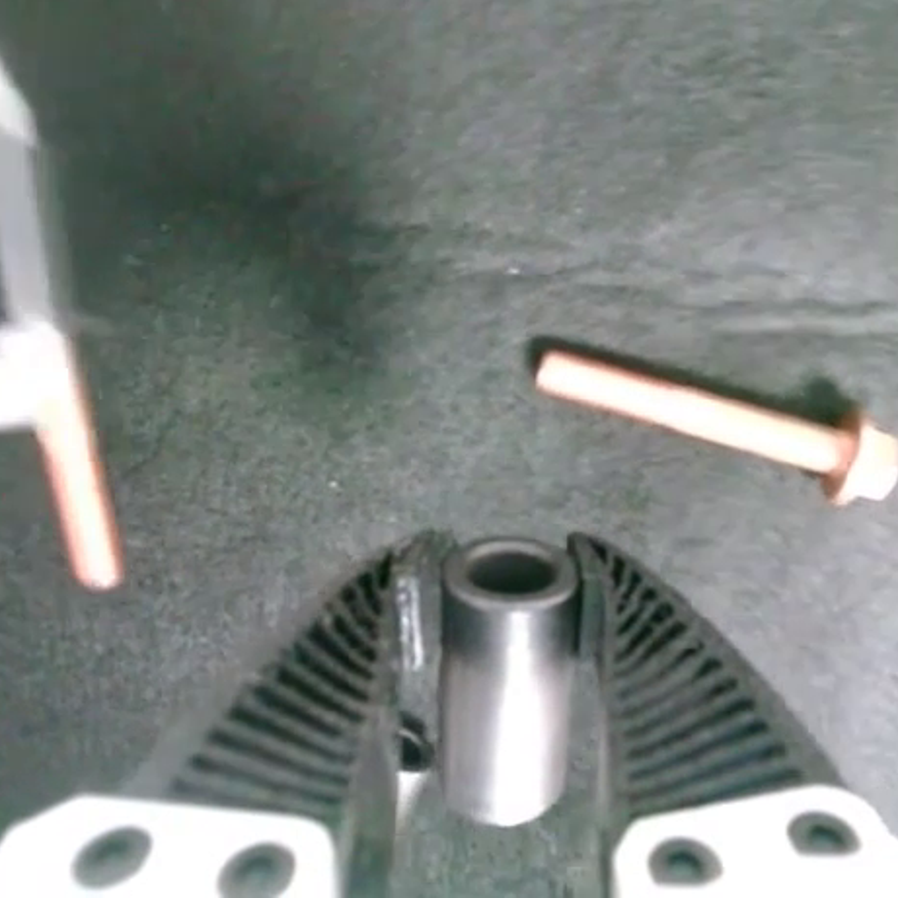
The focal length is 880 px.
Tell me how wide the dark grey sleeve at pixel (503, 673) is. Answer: approximately 19 mm
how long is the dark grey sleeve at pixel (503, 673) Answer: approximately 42 mm
